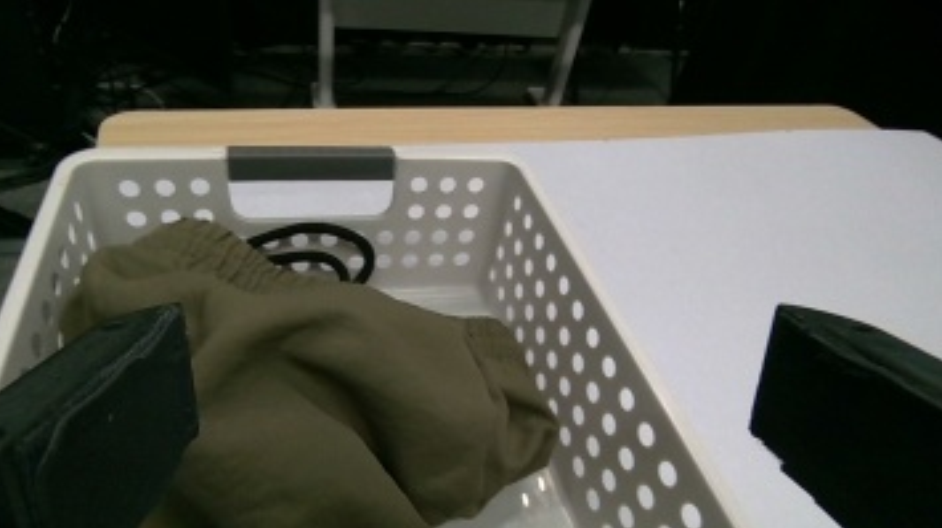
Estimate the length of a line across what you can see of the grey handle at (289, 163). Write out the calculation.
Real span ~ 7.5 cm
Opposite edges: (229, 163), (394, 163)
Span in pixels = 394 - 229 = 165 px
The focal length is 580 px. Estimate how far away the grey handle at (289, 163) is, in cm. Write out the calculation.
Depth = focal length * real span / span in pixels = 580 * 7.5 / 165 = 26.4 cm
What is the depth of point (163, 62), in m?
1.702
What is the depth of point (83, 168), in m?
0.237
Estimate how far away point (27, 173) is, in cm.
136.1
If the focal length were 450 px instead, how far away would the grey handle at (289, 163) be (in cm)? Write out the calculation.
Depth = focal length * real span / span in pixels = 450 * 7.5 / 165 = 20.5 cm
